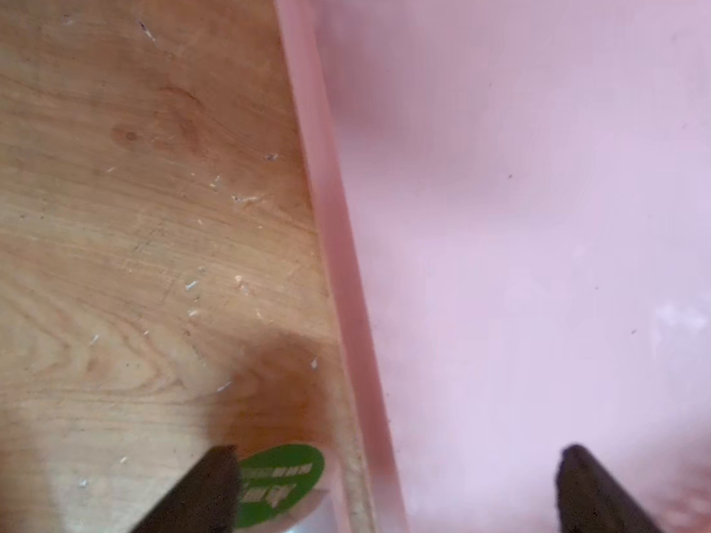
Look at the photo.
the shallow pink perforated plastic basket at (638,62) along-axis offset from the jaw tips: 16.5 centimeters.
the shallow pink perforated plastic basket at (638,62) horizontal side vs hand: Right.
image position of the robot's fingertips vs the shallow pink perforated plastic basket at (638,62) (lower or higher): Lower.
